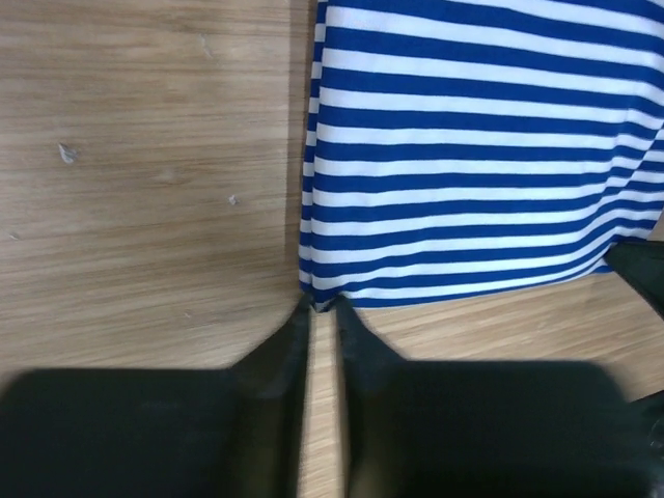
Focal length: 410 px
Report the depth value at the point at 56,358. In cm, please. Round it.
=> 13 centimeters, roughly.
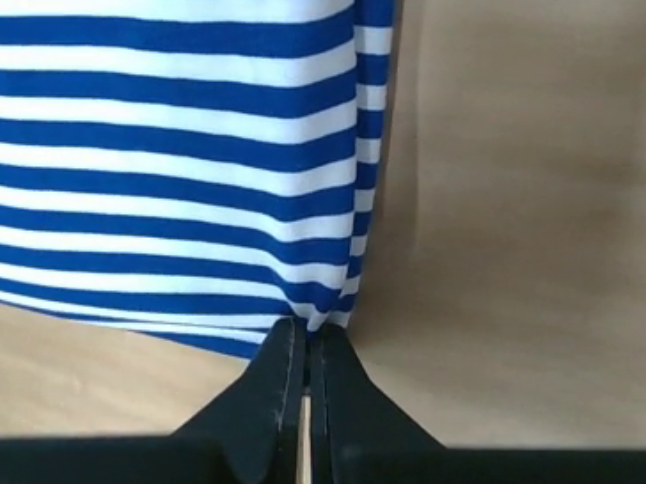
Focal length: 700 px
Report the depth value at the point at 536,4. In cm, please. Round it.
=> 11 centimeters, roughly.
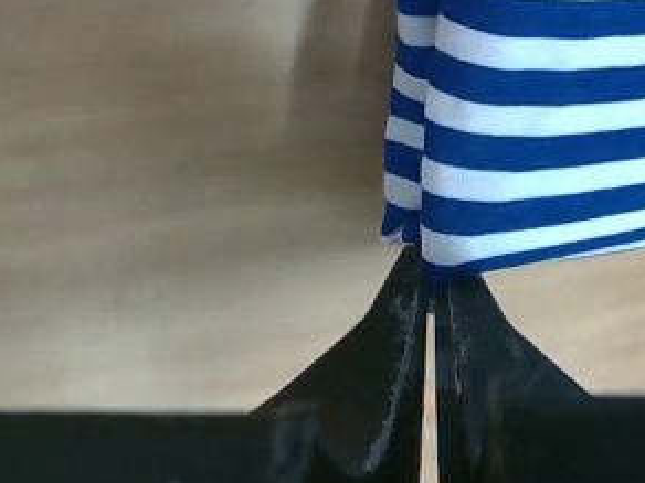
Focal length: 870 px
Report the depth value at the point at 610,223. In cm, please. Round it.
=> 15 centimeters, roughly.
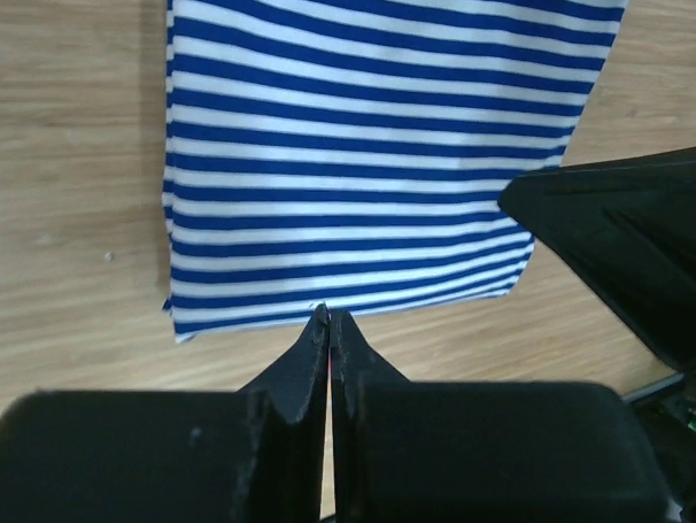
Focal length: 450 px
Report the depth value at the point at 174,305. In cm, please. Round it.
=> 16 centimeters, roughly.
